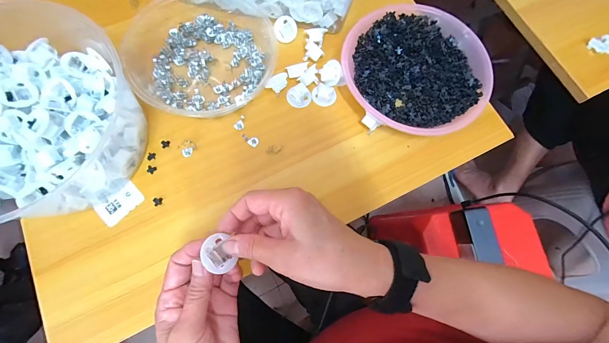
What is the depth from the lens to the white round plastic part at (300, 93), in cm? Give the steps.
Edge pixels: (288, 103), (309, 90)
Physical span across the view ≈ 3.3 cm
Span in the image = √((309 − 288)² + (103 − 90)²) = 25 px
Focal length ≈ 280 px
Depth = focal length × physical span ÷ span in the image = 280 × 3.3 ÷ 25 = 37.0 cm
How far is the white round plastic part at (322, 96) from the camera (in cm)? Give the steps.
Edge pixels: (311, 95), (336, 95)
Physical span across the view ≈ 3.4 cm
Span in the image = 336 − 311 = 25 px
Depth = focal length × physical span ÷ span in the image = 280 × 3.4 ÷ 25 = 38.1 cm
